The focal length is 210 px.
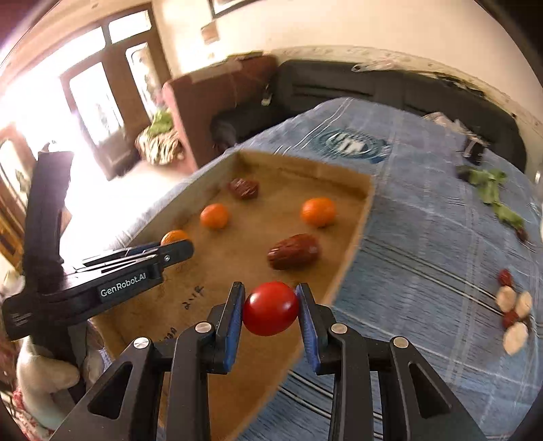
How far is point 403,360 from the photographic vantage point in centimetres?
5.2

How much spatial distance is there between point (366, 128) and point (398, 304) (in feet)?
1.275

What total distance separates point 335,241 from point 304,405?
15.6cm

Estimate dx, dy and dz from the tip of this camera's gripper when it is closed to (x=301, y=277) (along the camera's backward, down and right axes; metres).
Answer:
(-0.056, 0.003, 0.029)

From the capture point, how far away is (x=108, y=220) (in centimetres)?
169.8

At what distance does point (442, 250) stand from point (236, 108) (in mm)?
1567

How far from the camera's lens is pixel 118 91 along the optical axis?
1843 mm

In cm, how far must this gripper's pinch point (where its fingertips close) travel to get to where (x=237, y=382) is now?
8.3

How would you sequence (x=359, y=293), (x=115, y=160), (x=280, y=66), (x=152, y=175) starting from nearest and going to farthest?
(x=359, y=293)
(x=280, y=66)
(x=152, y=175)
(x=115, y=160)

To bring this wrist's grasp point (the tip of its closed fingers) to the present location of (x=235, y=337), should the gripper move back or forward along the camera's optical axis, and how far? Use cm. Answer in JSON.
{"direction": "back", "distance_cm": 4.8}

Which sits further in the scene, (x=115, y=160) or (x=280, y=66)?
(x=115, y=160)

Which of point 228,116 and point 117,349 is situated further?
point 228,116

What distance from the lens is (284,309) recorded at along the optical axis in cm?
9.6

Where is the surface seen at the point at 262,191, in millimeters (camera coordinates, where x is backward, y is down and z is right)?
(-272, -56, -7)

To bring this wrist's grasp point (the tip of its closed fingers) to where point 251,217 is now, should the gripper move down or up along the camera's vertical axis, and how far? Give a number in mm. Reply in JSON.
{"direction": "up", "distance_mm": 57}

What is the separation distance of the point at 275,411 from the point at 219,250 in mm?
166

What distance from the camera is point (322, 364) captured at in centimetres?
6.1

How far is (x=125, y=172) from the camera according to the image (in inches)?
95.16

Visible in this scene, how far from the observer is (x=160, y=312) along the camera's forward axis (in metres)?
0.178

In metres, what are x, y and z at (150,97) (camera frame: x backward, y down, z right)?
(-2.287, -2.082, -1.786)

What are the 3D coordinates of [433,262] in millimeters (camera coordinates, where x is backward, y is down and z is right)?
(-170, 30, 177)

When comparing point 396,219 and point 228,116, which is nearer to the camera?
point 396,219

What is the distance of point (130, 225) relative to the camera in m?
0.274

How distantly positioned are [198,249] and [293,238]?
10.8cm

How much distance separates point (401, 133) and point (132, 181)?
2.681 meters

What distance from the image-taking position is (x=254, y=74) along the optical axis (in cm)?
127.3

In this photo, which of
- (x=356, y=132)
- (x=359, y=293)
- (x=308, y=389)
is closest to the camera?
(x=308, y=389)
